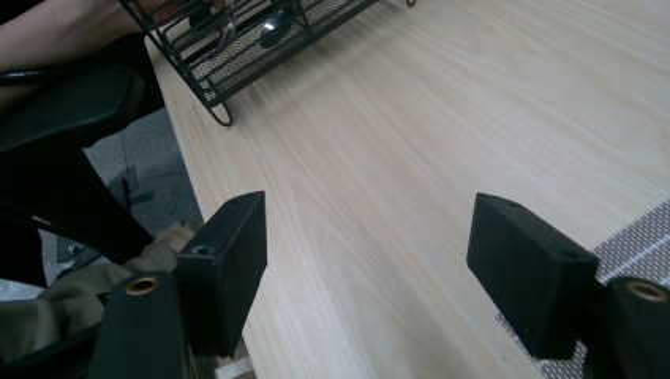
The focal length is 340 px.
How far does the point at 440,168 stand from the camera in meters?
0.21

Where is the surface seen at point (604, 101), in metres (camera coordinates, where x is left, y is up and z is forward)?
(-0.159, 0.052, 0.201)

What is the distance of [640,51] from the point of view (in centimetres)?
21.1

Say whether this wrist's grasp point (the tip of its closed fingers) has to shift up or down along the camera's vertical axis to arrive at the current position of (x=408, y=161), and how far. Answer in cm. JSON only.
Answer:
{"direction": "up", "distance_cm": 2.4}

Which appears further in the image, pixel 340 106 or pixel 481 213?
pixel 340 106

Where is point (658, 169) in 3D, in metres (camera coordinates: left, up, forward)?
(-0.164, 0.010, 0.173)

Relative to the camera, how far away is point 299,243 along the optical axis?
0.701 ft

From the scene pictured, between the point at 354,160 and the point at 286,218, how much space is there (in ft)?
0.20

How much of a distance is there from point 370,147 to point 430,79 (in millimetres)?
71

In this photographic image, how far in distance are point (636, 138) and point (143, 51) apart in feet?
1.56

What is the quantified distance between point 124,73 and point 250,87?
0.13m

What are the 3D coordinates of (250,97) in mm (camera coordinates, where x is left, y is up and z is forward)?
(75, 82, 306)

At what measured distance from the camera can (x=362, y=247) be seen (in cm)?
20.0

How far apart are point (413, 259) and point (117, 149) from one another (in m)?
1.69

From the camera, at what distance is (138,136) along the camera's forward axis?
5.028 ft

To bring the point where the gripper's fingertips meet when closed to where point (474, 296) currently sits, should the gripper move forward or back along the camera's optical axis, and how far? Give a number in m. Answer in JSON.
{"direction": "forward", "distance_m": 0.056}

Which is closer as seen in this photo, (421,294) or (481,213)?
(481,213)

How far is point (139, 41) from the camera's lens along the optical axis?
1.315 ft

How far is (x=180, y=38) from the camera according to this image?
1.275 ft

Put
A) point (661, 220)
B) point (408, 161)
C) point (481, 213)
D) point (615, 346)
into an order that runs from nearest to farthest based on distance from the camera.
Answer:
point (615, 346)
point (481, 213)
point (661, 220)
point (408, 161)

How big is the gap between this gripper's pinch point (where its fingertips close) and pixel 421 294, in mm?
88

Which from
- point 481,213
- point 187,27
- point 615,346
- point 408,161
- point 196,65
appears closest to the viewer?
point 615,346

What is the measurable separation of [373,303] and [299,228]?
0.222 ft

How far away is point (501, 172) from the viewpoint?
7.79 inches

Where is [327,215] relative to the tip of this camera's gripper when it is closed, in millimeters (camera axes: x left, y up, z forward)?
(13, -10, 106)

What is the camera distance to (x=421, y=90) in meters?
0.25

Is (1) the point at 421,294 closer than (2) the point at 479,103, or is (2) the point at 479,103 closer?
(1) the point at 421,294
